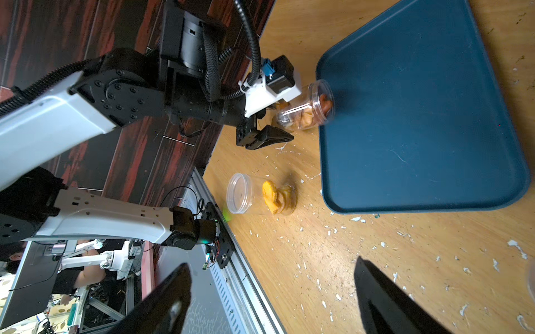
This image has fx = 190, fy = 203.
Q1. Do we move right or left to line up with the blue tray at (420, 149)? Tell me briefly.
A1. Looks like right.

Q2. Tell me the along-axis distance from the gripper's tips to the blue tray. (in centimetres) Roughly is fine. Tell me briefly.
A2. It's 17 cm.

